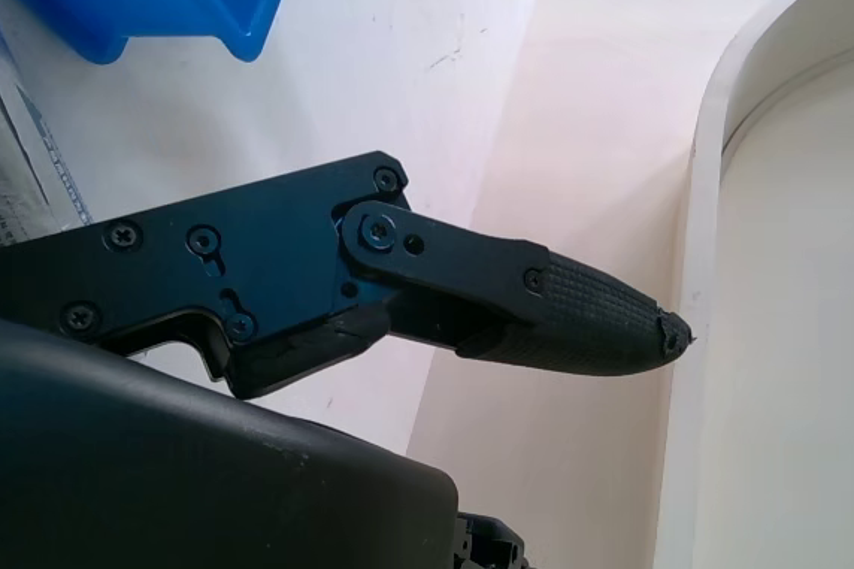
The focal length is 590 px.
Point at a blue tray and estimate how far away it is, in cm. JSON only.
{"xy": [99, 11], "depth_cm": 19.1}
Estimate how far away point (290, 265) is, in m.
0.08
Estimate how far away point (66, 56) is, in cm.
20.4
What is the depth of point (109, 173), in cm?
22.2
